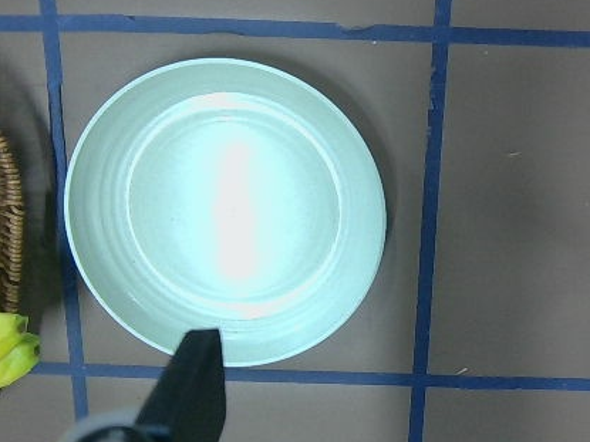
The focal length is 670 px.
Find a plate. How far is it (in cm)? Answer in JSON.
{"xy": [225, 196], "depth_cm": 42.3}
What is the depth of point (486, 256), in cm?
44.1
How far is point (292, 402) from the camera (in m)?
0.470
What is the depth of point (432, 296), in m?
0.448
